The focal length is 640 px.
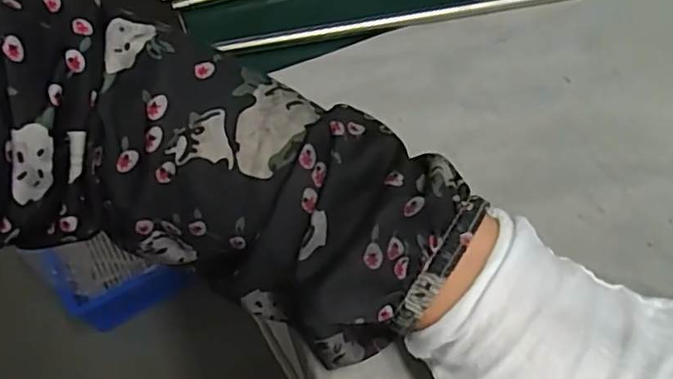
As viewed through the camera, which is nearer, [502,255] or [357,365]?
[502,255]

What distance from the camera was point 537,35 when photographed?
1.137 ft

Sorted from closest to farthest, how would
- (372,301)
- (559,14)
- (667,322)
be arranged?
(372,301)
(667,322)
(559,14)

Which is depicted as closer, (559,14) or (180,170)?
(180,170)

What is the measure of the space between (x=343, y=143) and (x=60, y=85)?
9.8 cm

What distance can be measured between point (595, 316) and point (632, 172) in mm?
98

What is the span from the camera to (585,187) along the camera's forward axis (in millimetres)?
299

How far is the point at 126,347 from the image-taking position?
3.583 ft

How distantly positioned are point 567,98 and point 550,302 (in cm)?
13.8

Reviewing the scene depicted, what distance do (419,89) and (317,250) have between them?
0.14 m

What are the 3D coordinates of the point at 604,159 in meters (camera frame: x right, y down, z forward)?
(0.133, -0.015, 0.306)

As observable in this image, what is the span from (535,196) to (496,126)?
43 millimetres

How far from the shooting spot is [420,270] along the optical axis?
21.9 centimetres

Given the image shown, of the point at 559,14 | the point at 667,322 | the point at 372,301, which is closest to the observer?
the point at 372,301

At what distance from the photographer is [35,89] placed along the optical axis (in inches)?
8.59

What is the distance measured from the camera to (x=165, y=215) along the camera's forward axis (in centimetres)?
24.1

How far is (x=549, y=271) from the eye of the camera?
234 millimetres

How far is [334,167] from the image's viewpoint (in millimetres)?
224

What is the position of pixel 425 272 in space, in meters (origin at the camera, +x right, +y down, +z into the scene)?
(0.031, 0.028, 0.218)

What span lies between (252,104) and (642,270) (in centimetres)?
18.9

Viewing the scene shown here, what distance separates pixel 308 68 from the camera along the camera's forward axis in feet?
1.11

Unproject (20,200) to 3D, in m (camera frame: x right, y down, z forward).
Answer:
(-0.108, 0.003, 0.228)
